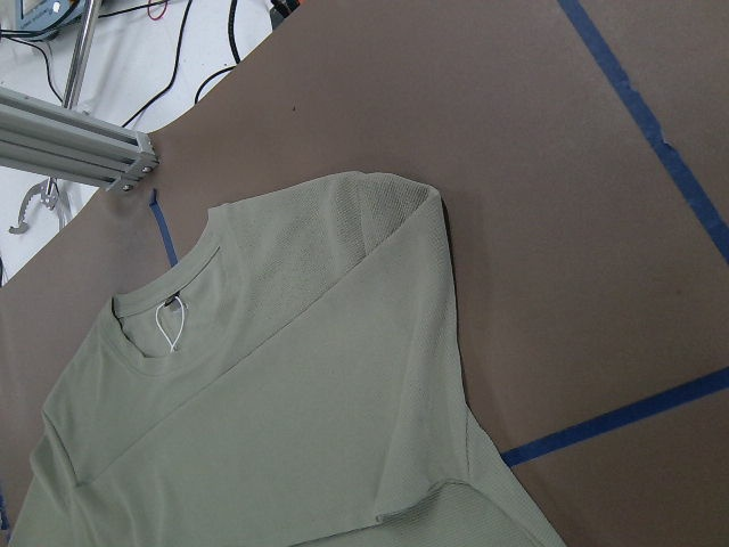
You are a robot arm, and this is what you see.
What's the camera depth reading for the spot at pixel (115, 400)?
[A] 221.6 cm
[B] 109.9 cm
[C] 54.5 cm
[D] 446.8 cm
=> C
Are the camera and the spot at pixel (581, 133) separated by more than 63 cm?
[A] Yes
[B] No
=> B
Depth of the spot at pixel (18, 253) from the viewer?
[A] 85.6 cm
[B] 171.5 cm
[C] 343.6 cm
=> A
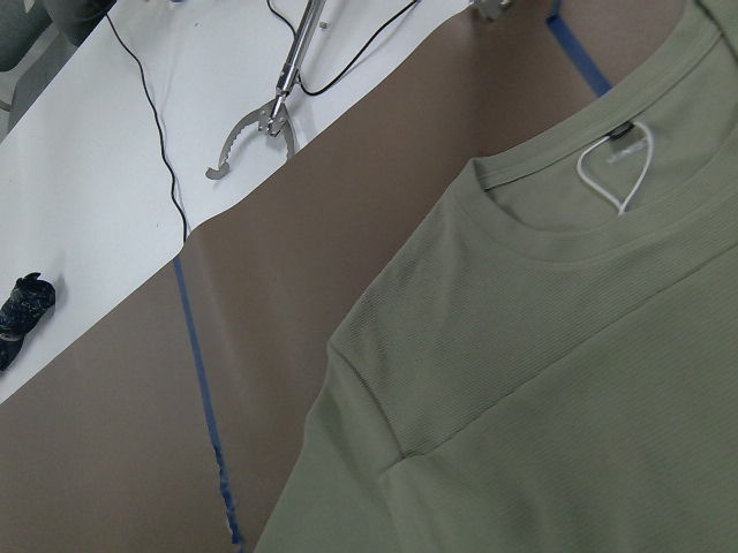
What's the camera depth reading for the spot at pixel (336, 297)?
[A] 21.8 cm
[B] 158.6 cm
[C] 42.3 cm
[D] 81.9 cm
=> C
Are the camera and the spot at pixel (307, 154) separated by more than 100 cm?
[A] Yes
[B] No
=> B
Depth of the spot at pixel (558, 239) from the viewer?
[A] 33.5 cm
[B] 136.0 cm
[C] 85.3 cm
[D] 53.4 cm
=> A
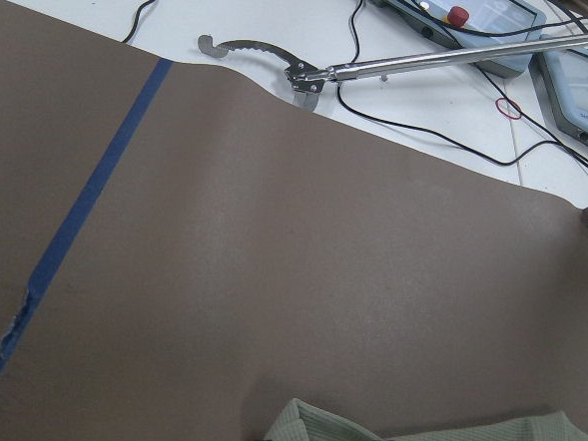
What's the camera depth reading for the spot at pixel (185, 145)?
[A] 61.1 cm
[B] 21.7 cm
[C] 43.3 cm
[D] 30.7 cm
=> D
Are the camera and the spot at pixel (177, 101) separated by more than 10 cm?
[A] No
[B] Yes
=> B
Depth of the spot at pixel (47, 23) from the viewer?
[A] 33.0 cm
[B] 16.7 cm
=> A
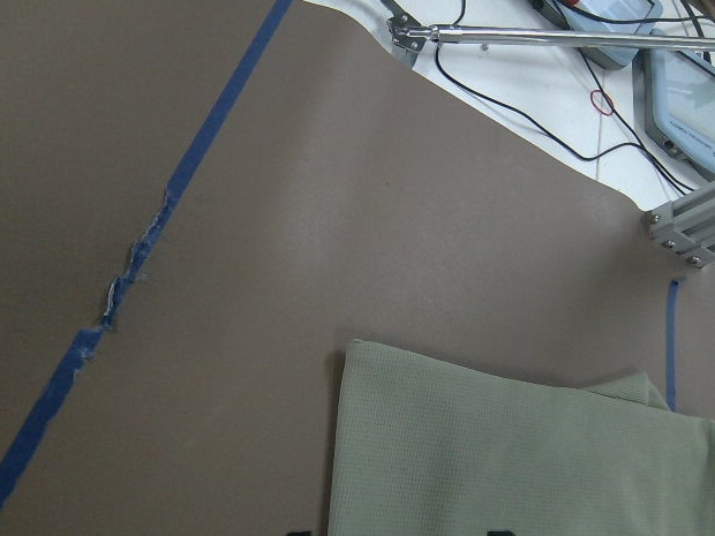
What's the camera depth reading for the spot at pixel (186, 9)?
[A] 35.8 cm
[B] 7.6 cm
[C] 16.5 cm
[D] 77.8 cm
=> A
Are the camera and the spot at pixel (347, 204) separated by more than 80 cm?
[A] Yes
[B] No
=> B
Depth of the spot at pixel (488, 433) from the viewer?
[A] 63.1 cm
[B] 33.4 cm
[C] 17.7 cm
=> B
